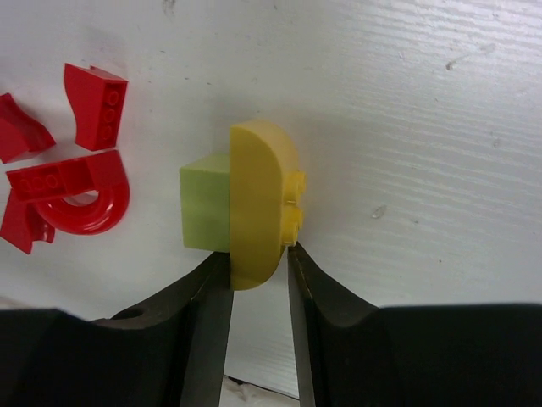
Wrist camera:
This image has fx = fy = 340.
- Would it be a mistake to describe the light green lego at (x=206, y=177) as being to the left of the red lego at (x=96, y=92) in this photo?
= yes
- If x increases rightward in the image, is the image x of the red lego at (x=96, y=92) minus the image x of the light green lego at (x=206, y=177) negative or positive?
= negative
